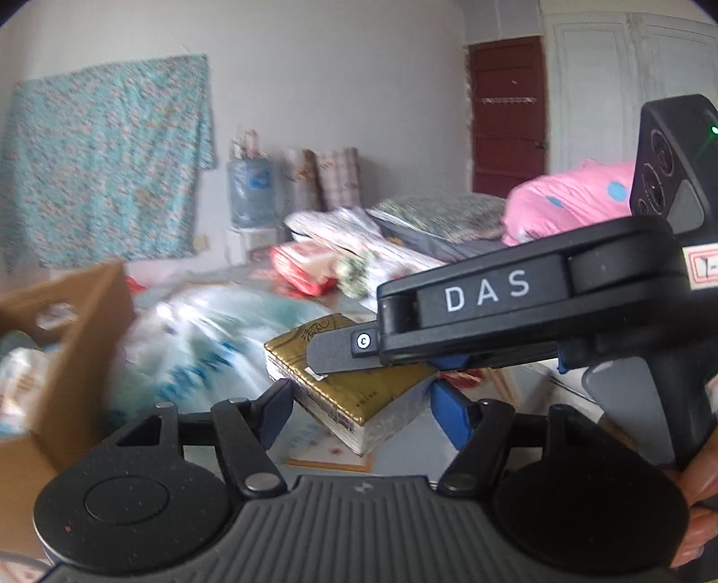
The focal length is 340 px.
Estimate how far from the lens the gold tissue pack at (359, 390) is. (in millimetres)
128 mm.
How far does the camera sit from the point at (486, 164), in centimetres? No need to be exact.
275 cm.
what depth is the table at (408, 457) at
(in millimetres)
235 mm.
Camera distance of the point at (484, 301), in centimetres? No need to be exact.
7 cm.
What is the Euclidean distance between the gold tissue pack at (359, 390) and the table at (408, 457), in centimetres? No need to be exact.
14 cm.
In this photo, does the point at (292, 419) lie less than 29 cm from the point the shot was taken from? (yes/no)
Yes.
